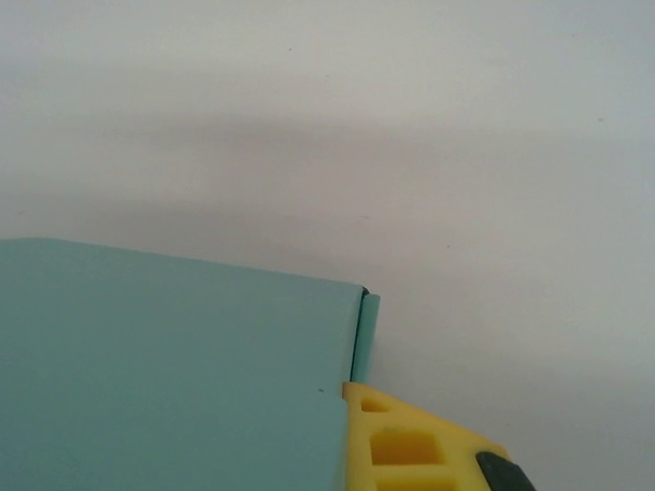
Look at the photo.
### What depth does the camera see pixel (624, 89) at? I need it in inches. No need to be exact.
It's 10 inches away.

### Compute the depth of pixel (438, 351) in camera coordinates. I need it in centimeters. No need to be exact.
About 18 centimeters.

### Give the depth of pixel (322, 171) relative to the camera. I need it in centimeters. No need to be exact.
I'd estimate 24 centimeters.

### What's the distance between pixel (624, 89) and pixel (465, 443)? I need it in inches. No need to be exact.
Looks like 11 inches.

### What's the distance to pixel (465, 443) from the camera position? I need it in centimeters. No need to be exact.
Around 7 centimeters.

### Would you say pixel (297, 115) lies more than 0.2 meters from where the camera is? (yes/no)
Yes

